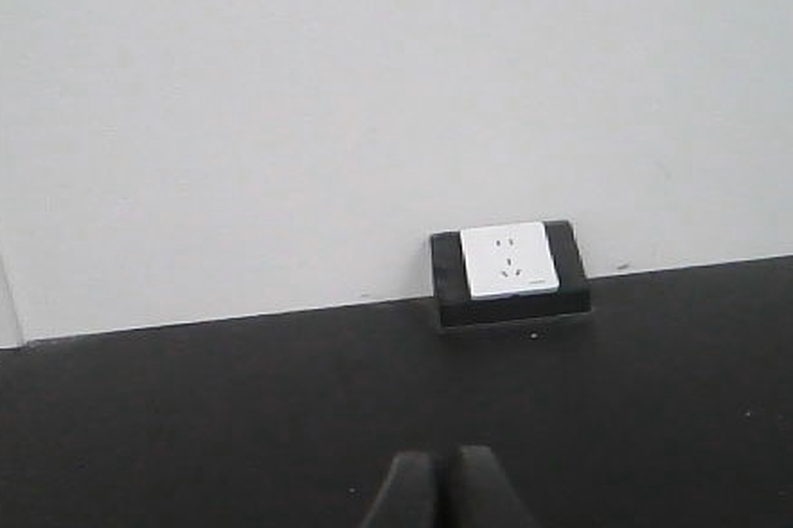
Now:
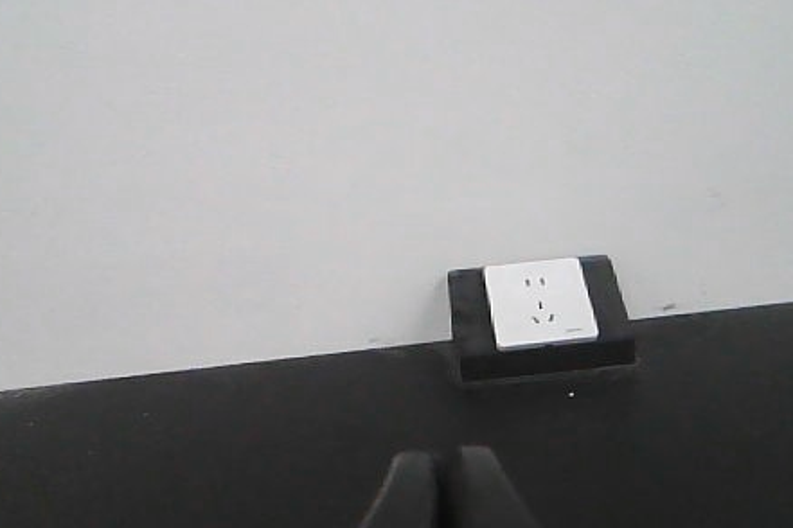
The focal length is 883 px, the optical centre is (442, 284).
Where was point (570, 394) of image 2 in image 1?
[533, 336]
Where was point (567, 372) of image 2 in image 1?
[531, 319]
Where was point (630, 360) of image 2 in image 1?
[586, 308]
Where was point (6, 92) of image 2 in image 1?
[47, 77]
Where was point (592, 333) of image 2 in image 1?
[553, 284]
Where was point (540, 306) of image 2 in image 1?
[508, 262]
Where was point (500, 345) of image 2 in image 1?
[474, 296]
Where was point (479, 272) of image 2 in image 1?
[456, 234]
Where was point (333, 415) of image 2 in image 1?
[329, 354]
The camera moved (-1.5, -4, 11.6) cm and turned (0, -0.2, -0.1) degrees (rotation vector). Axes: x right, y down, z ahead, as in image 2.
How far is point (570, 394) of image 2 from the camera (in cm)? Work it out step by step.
In image 1: (533, 336)
Lens distortion: small
With the camera's turn undone = (533, 336) rotated by (0, 0.2, 0.1) degrees = (536, 336)
Shift in y = 336 - 394 = -58 px
Pixels from centre = 336 - 284 = 52 px
Depth = (focal length · move down - pixels from centre · move ahead) / shift = (883 · (-4) - 52 · 11.6) / (-58) = (-3532 - 603.2) / (-58) = -4135.2 / (-58) = 71.3 cm
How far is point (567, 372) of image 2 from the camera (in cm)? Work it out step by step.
In image 1: (531, 319)
Lens distortion: small
With the camera's turn undone = (531, 319) rotated by (0, 0.2, 0.1) degrees = (534, 319)
Shift in y = 319 - 372 = -53 px
Pixels from centre = 319 - 284 = 35 px
Depth = (focal length · move down - pixels from centre · move ahead) / shift = (883 · (-4) - 35 · 11.6) / (-53) = (-3532 - 406) / (-53) = -3938 / (-53) = 74.3 cm
